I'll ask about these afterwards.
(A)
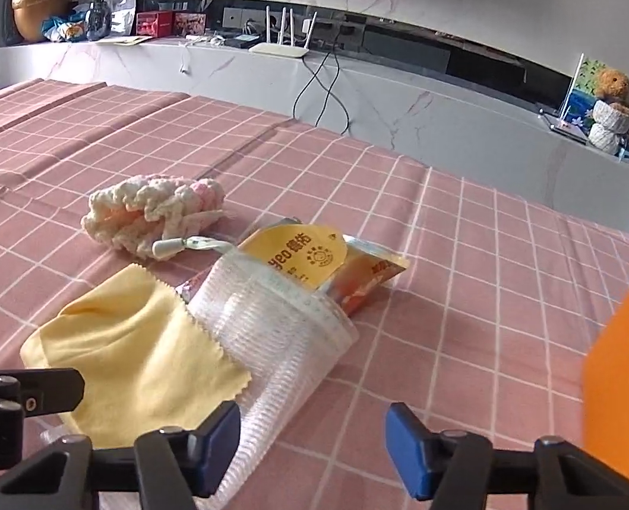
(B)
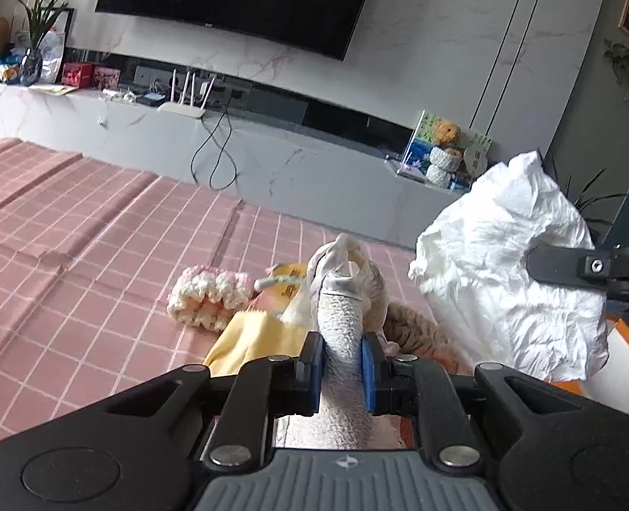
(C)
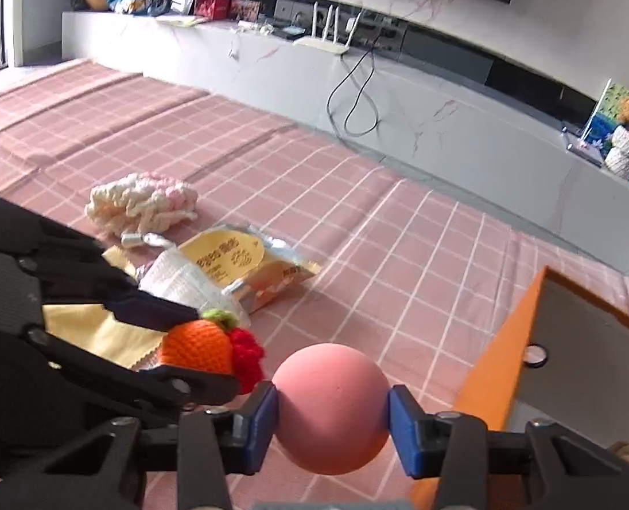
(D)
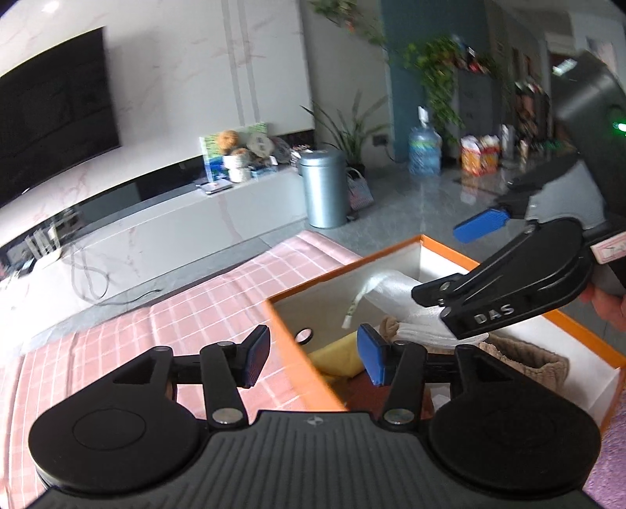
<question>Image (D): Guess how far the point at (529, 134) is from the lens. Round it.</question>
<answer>309 cm</answer>
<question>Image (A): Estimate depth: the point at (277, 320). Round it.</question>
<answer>20 cm</answer>
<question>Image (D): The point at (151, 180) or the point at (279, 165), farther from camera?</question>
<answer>The point at (279, 165)</answer>
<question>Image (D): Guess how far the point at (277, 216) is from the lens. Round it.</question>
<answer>160 cm</answer>
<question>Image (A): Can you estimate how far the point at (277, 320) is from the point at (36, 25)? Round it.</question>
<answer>228 cm</answer>
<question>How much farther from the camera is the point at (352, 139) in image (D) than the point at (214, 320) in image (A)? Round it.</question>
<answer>153 cm</answer>
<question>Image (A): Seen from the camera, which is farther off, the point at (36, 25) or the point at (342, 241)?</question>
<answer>The point at (36, 25)</answer>
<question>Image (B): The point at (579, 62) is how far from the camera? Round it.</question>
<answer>148 cm</answer>
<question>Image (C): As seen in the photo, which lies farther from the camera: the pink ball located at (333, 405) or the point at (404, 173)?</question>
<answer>The point at (404, 173)</answer>
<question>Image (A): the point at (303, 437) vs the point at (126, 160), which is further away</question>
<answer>The point at (126, 160)</answer>
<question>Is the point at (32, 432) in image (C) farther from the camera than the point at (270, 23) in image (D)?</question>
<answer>No</answer>
